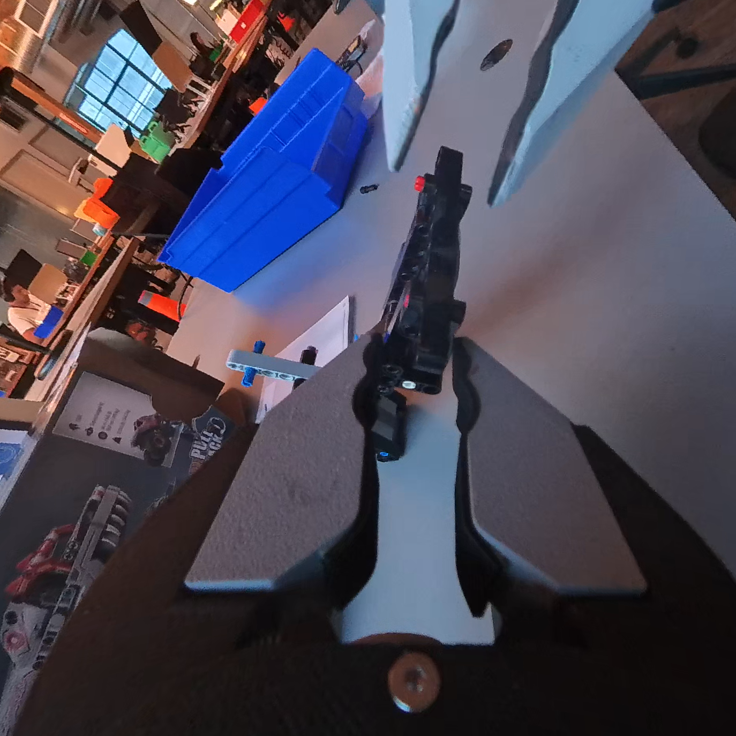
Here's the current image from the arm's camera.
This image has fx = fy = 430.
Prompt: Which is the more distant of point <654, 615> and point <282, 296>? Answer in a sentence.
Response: Of the pair point <654, 615> and point <282, 296>, the one farther out is point <282, 296>.

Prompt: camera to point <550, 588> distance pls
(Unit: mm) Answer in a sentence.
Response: From the look of it, point <550, 588> is 59 mm from the camera.

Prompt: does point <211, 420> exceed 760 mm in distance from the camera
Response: Nope

